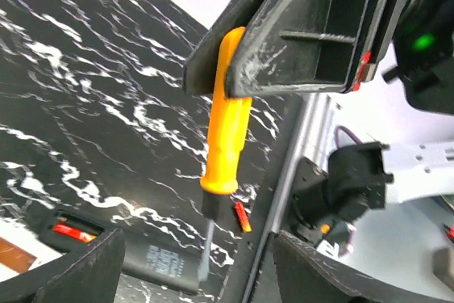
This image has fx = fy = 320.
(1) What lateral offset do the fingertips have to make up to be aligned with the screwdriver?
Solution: 1.4 centimeters to the right
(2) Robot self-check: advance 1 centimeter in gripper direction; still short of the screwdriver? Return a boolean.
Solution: true
